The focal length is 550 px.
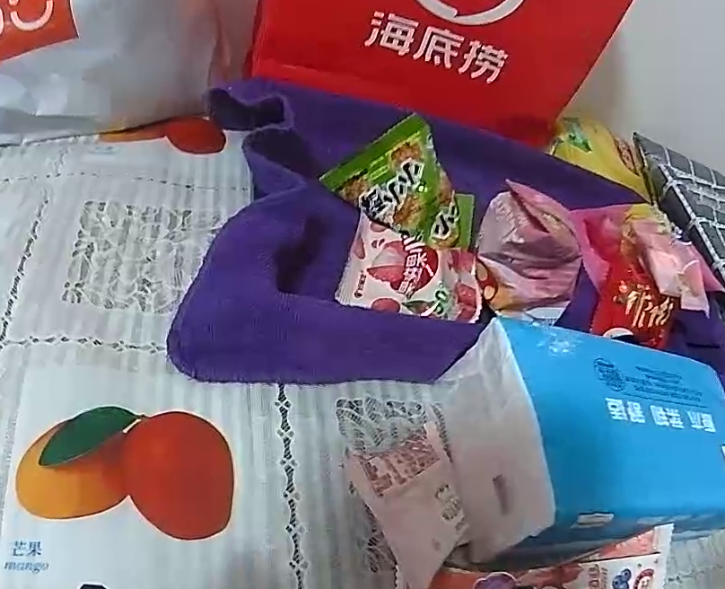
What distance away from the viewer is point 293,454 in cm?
20.6

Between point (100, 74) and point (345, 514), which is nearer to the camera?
point (345, 514)

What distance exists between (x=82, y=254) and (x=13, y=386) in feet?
0.264

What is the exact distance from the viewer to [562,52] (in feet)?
1.150

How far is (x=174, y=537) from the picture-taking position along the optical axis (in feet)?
0.550

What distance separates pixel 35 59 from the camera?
25.3 cm

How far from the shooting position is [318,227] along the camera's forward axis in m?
0.302

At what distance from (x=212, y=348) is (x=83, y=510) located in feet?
0.263

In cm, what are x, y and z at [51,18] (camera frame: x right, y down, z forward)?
(-15.6, -16.3, 23.9)

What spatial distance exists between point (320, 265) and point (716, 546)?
27.7 centimetres

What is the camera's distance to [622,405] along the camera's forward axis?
201 mm

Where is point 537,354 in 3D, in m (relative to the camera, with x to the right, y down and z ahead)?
(0.067, 0.020, 0.205)

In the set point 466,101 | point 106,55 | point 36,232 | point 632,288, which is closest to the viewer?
point 36,232

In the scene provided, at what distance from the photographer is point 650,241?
0.999ft

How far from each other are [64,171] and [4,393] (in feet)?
0.503

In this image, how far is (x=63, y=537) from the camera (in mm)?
154

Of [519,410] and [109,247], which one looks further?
[109,247]

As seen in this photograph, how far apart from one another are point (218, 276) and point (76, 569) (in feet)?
0.406

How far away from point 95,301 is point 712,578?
0.351 m

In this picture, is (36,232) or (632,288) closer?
(36,232)

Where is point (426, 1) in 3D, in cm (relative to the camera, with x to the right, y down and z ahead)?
(4.4, -19.5, 32.3)

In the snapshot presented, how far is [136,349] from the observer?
217 mm

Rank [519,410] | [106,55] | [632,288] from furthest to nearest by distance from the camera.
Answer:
[632,288]
[106,55]
[519,410]
